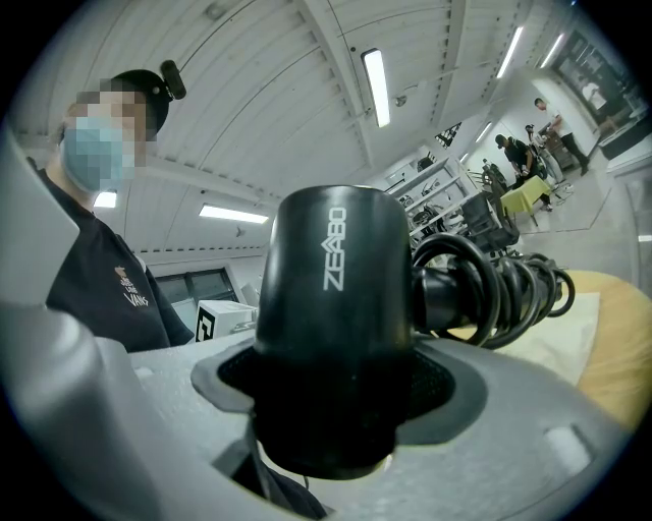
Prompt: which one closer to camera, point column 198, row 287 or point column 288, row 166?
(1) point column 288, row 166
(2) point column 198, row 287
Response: 1

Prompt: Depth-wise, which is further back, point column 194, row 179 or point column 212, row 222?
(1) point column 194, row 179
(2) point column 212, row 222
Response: 2

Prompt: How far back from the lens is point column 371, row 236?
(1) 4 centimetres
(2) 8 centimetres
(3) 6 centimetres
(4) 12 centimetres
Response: 2

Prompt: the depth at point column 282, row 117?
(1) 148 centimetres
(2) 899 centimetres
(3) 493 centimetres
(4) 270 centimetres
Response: 1

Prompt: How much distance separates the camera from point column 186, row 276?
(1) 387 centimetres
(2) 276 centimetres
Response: 2

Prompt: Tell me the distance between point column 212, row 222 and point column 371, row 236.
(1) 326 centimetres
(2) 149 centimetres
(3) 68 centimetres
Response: 1

